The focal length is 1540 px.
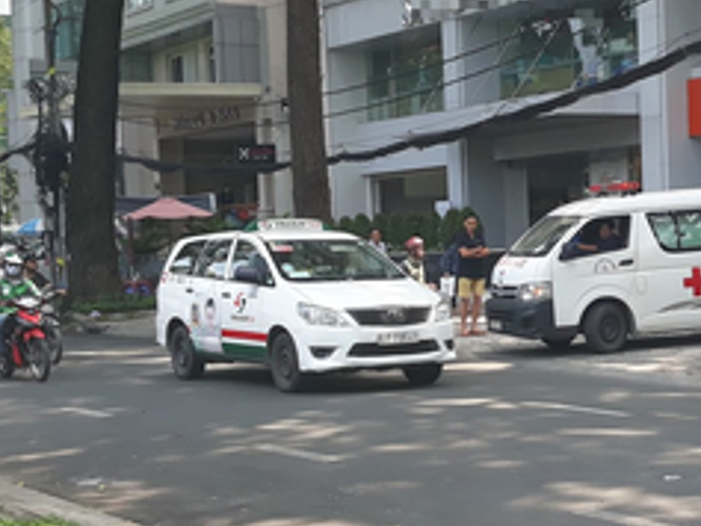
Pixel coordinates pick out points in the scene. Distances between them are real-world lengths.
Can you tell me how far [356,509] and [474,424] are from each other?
3.46 metres

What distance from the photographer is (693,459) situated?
10139mm

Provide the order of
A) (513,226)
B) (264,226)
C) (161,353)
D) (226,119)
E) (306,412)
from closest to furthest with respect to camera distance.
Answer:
(306,412) < (264,226) < (161,353) < (513,226) < (226,119)

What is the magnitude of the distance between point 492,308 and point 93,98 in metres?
14.0

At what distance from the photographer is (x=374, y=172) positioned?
128 feet

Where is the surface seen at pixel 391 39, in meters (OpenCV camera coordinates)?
(1.03, -5.44, 37.69)

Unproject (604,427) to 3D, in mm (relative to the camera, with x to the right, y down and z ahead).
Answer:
(1991, 1292, 11934)

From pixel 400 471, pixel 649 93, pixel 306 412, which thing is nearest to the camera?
pixel 400 471

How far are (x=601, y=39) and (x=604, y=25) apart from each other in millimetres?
350

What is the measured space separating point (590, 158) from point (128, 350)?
1298cm

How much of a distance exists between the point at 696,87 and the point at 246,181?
74.4ft

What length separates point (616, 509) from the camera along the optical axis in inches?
337

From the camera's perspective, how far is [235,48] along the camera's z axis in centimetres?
4157

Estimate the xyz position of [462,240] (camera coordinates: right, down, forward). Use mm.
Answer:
(1694, -335, 23182)

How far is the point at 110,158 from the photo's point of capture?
31191 mm

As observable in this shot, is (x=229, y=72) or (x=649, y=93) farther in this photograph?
(x=229, y=72)

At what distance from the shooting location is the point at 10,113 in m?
57.5

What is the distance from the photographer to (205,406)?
49.2 feet

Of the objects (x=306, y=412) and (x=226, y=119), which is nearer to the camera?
(x=306, y=412)

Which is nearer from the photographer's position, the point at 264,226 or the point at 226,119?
the point at 264,226

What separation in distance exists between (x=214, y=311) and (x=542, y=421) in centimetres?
560

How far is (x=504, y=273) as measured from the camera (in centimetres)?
1925

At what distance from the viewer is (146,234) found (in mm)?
42614
